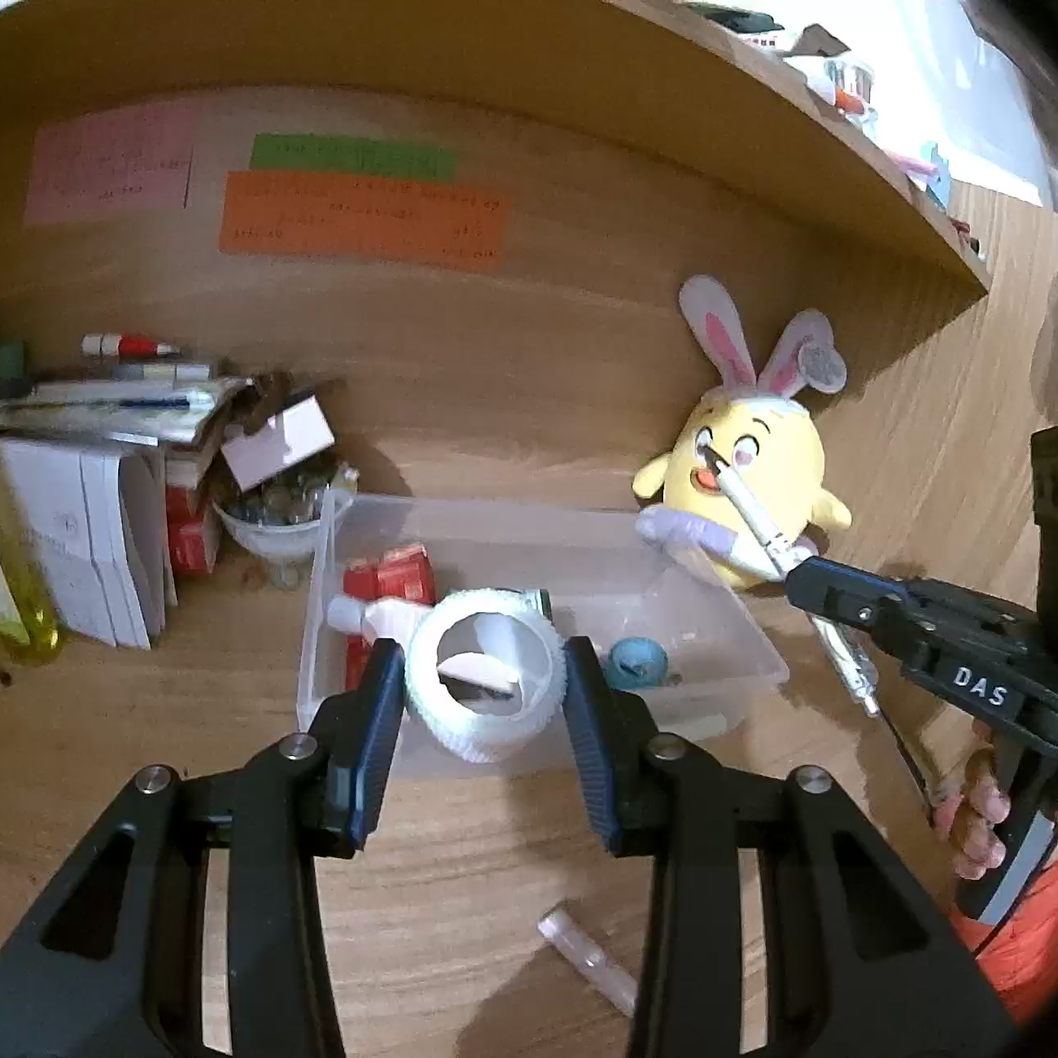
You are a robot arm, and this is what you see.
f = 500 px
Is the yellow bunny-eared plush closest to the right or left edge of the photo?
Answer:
right
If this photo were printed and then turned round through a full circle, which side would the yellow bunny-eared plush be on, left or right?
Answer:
right
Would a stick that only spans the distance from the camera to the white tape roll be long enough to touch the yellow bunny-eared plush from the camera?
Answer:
no
